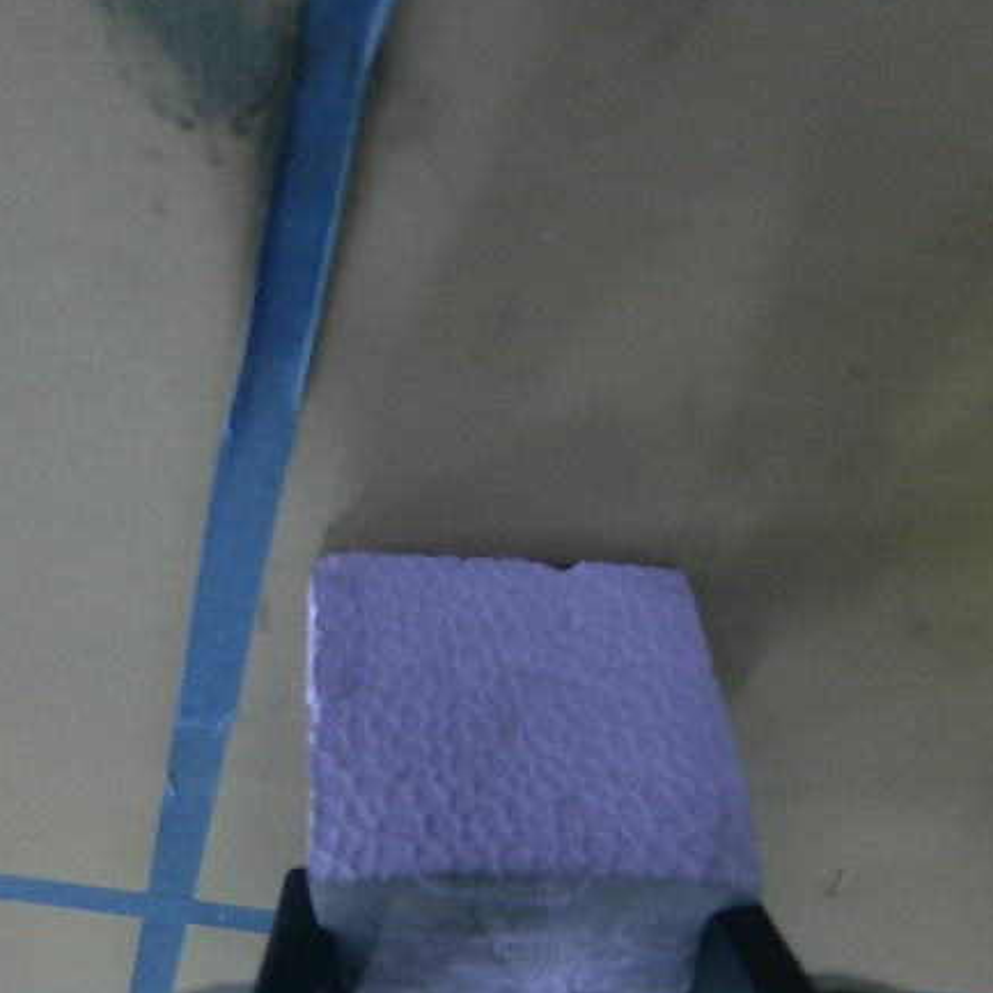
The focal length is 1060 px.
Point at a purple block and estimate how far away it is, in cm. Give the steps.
Location: (524, 723)
Edges: (312, 718), (727, 728)
Apparent size = √((727 − 312)² + (728 − 718)²) = 415 px
Physical size ≈ 5.7 cm
Distance = focal length × physical size / apparent size = 1060 × 5.7 / 415 = 14.6 cm
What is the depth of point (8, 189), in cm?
12.8
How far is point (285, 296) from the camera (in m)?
0.137
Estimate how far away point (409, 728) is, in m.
0.140
